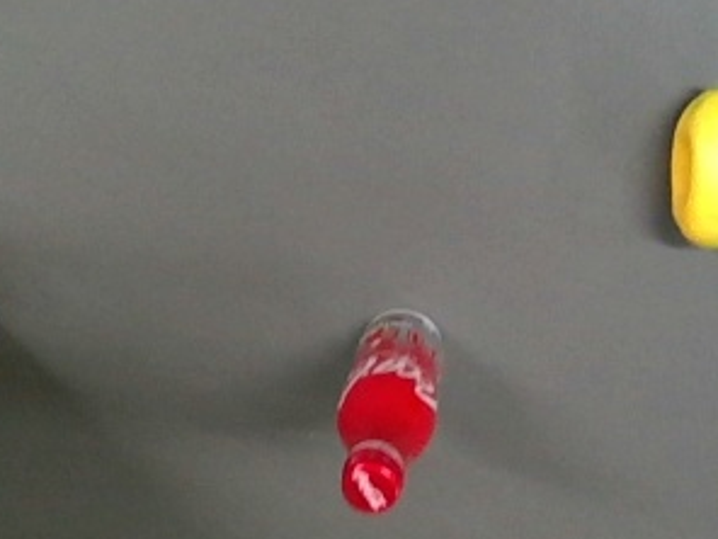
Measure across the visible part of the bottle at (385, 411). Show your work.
Real span: about 4.9 cm
Opposite edges: (338, 408), (435, 416)
Apparent span = sqrt((435 - 338)^2 + (416 - 408)^2) = 97 px
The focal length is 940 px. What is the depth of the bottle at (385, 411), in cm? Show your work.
Distance = focal length * real span / apparent span = 940 * 4.9 / 97 = 47.5 cm
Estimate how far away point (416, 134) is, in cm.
54.0
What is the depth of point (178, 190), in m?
0.561
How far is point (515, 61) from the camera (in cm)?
52.2
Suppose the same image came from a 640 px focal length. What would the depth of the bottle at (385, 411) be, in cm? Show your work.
Distance = focal length * real span / apparent span = 640 * 4.9 / 97 = 32.3 cm
